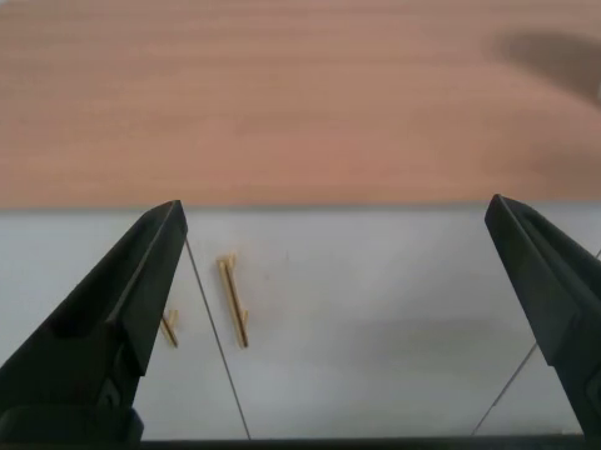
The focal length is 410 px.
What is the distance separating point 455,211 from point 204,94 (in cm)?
28.7

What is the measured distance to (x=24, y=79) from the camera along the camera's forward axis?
482mm

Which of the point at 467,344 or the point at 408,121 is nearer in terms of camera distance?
the point at 408,121

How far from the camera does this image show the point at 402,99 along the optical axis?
0.428m

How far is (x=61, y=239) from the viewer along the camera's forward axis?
35.7cm

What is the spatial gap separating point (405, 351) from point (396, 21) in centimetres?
49.7

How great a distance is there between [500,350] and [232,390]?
0.401 meters

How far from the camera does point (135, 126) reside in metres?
0.391

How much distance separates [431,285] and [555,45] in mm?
403

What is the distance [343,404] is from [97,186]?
0.543m

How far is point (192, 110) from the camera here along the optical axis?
414 millimetres

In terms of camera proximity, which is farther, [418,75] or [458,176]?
[418,75]

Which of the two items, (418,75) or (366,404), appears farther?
(366,404)

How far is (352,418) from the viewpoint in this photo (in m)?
0.739

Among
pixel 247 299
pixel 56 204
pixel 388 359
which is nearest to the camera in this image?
pixel 56 204

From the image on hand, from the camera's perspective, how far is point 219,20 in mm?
642

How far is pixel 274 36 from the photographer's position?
1.902ft

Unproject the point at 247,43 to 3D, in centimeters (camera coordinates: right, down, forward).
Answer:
(-7.2, -25.0, 56.3)

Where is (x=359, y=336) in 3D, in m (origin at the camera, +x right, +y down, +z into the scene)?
(0.075, 0.140, 0.502)

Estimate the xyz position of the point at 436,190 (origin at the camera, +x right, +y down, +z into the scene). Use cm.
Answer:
(10.8, -2.7, 31.8)

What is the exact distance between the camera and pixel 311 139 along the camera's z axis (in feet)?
1.215

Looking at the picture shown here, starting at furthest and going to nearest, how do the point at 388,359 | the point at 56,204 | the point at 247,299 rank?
the point at 388,359 → the point at 247,299 → the point at 56,204

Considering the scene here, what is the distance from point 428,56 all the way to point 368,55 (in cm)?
7.7
